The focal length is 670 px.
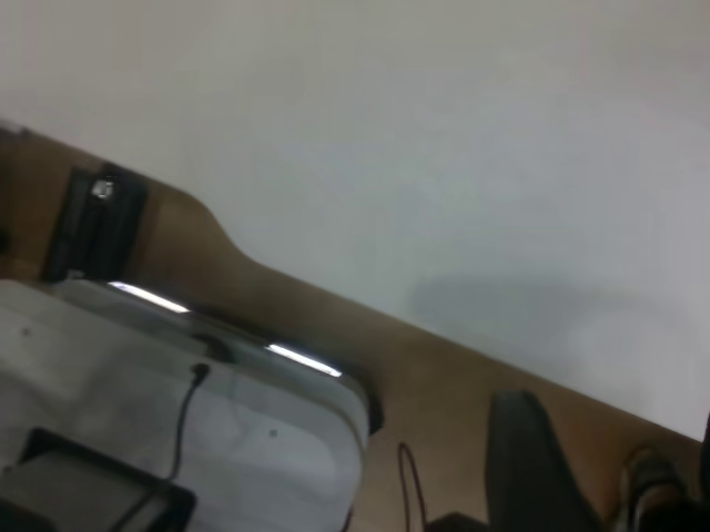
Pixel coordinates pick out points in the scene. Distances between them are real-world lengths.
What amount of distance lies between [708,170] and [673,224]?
38 mm

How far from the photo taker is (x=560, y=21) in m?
0.408

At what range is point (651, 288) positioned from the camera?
1.327 ft

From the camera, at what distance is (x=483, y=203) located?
1.350 feet

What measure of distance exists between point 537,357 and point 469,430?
0.677 meters

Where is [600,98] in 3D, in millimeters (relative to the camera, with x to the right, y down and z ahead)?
(150, -104, 406)

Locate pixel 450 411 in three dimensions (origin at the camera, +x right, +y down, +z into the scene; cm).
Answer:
(16.0, 22.0, 105.8)

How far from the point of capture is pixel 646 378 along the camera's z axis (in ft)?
1.327

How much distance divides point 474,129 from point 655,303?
0.491 ft

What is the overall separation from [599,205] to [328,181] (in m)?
0.164

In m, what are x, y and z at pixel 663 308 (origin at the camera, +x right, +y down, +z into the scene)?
(0.187, 0.022, 0.404)

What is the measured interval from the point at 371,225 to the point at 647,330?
17.6 centimetres

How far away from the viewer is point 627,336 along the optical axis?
40.5 cm

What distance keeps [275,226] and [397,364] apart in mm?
686

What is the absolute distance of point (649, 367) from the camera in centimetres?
40.4

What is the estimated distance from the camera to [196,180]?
426 mm

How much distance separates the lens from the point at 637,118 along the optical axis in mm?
405

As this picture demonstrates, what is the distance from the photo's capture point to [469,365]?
1.062m

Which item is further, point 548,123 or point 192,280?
point 192,280

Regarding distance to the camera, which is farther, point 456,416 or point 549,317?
point 456,416
